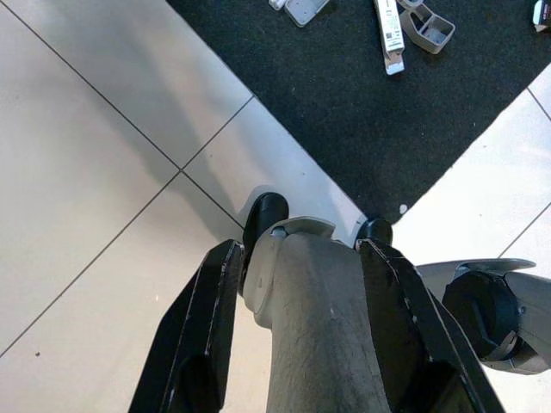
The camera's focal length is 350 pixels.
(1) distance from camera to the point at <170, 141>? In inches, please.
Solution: About 23.3 inches.
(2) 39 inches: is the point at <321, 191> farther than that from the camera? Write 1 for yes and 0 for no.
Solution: 0
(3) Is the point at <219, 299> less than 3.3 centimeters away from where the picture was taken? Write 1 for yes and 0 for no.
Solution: 0
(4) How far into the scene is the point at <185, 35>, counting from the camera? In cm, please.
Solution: About 56.7 centimeters.
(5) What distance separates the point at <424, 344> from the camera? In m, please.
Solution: About 0.069 meters.
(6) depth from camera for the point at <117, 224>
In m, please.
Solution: About 0.599 meters.
